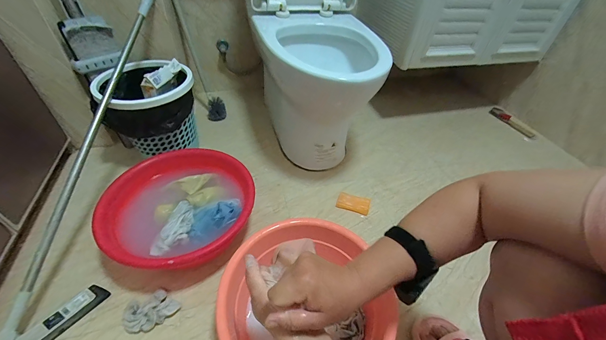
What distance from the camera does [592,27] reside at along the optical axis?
36.30 inches

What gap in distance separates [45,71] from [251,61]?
27.79 inches

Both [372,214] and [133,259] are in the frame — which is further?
[372,214]

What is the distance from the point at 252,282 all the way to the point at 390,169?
713 mm

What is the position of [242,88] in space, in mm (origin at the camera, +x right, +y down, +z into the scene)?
(-279, -375, 1223)

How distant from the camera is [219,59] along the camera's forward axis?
3.755ft

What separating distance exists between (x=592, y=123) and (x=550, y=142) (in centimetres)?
13.4

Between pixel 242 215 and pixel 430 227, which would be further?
pixel 242 215

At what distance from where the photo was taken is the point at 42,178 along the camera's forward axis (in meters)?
0.81

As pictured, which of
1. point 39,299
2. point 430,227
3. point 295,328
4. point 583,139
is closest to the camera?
point 295,328

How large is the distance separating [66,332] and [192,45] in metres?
0.98

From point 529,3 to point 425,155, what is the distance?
23.68 inches

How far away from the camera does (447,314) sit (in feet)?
2.05

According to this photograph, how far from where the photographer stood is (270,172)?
92.6 cm

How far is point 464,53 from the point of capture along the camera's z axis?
95.8 centimetres

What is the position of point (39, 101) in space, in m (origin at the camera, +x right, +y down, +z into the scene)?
(-0.776, -0.204, 0.784)

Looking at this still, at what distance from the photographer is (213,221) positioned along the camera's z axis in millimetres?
668

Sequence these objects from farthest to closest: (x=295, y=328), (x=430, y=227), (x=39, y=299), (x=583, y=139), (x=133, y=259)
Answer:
(x=583, y=139) > (x=39, y=299) > (x=133, y=259) > (x=430, y=227) > (x=295, y=328)

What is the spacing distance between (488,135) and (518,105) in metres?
0.18

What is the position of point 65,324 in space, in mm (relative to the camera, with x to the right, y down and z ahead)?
(-497, 325, 556)

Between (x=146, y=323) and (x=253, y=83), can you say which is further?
(x=253, y=83)

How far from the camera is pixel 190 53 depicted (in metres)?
1.07

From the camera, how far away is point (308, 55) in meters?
0.93
